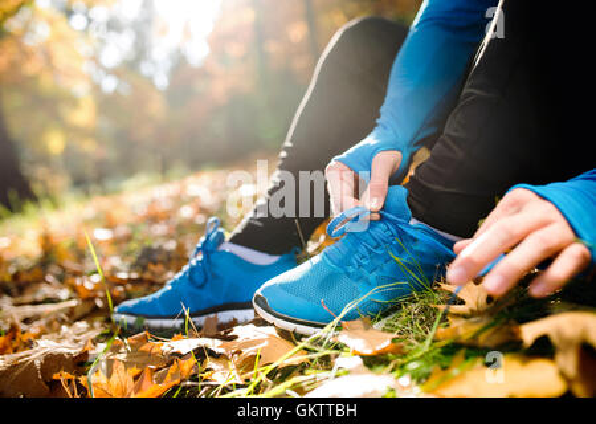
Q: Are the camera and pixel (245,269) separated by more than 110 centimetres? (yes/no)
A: No.
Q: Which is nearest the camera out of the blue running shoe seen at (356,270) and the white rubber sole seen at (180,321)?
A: The blue running shoe.
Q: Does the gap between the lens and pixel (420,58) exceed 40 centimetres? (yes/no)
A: Yes.
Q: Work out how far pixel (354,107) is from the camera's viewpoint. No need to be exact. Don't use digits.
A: Sixty-eight centimetres.
